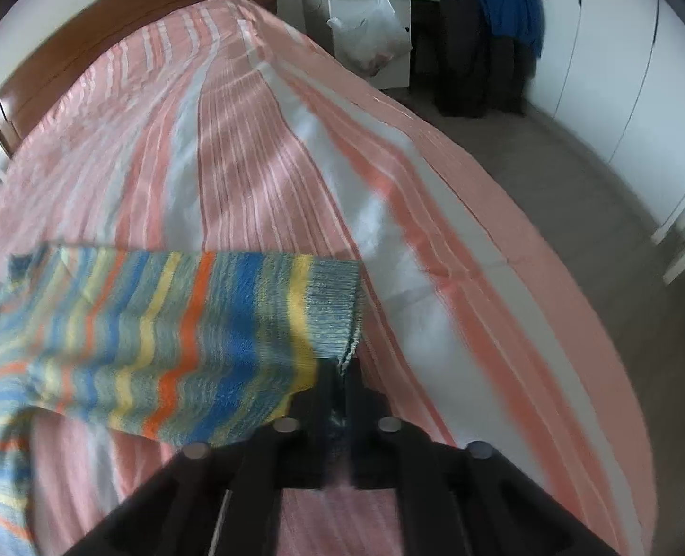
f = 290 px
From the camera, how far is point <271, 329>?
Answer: 12.4 centimetres.
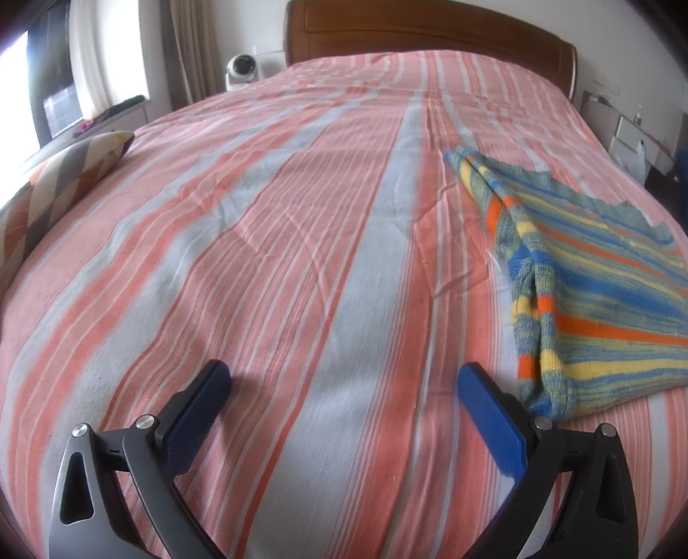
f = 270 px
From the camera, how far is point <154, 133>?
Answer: 38.5 centimetres.
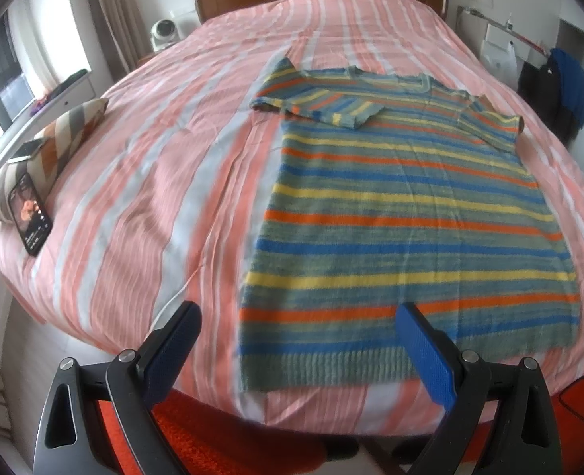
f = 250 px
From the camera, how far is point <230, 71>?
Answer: 43.9 centimetres.
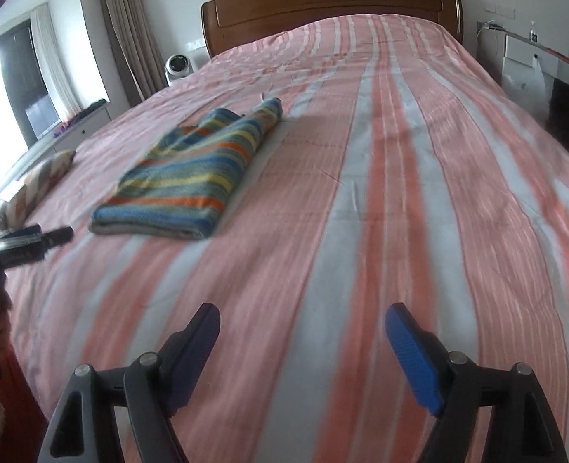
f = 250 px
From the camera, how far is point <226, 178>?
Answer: 22.8 centimetres.
